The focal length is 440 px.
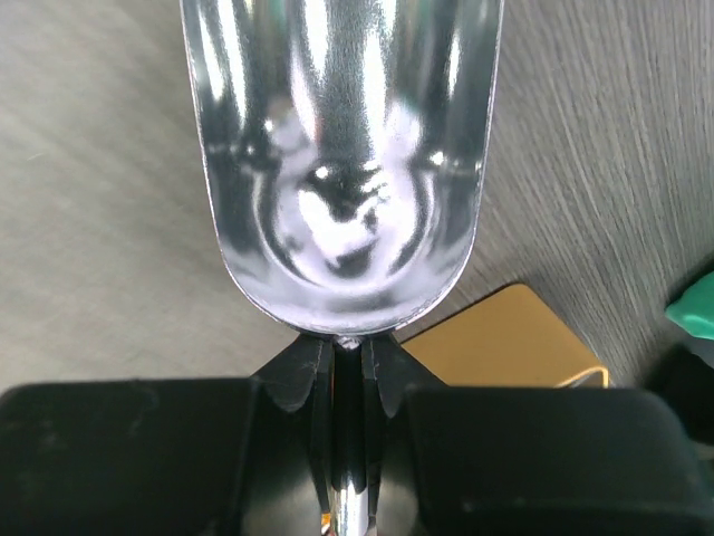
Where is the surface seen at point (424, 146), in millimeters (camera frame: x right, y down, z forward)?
(16, -29, 104)

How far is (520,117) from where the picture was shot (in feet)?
0.480

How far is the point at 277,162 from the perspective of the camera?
0.102 meters

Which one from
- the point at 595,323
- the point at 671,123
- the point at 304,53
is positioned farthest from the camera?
the point at 595,323

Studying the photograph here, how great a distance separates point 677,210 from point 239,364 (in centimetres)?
21.3

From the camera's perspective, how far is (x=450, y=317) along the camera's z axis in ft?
0.651

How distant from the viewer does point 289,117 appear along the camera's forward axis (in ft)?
0.325

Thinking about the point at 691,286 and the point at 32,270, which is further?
the point at 691,286

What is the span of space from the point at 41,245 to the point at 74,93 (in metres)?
0.044

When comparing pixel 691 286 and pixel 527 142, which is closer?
pixel 527 142

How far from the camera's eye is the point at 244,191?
10.5cm

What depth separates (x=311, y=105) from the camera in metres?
0.098

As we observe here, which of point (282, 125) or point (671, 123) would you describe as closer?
point (282, 125)

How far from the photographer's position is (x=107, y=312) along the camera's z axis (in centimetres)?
13.8

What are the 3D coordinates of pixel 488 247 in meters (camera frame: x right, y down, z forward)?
(0.053, -0.008, 0.179)

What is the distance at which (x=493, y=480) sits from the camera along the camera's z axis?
0.032 m

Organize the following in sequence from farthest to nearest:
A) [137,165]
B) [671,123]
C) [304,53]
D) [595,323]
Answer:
[595,323] → [671,123] → [137,165] → [304,53]

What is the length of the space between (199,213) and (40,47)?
5.2 centimetres

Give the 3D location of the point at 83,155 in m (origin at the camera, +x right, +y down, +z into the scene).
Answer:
(-0.070, -0.028, 0.109)

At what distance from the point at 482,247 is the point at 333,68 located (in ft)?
0.347

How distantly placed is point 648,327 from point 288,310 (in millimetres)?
258

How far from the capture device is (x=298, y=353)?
95 mm

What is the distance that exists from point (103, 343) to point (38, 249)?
39mm
